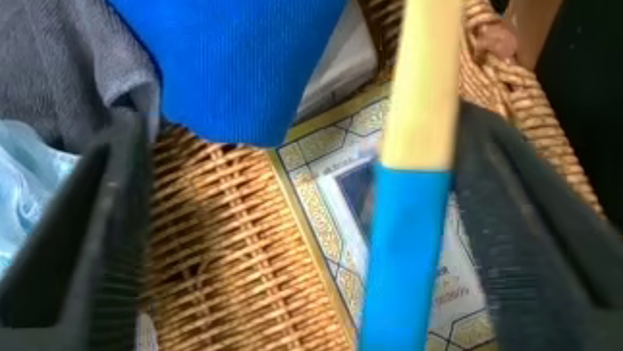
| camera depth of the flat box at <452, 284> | 21.2 cm |
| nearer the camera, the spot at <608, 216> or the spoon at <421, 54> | the spoon at <421, 54> |
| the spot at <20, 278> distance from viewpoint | 8.0 cm |
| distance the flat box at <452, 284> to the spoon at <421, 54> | 12.4 cm |
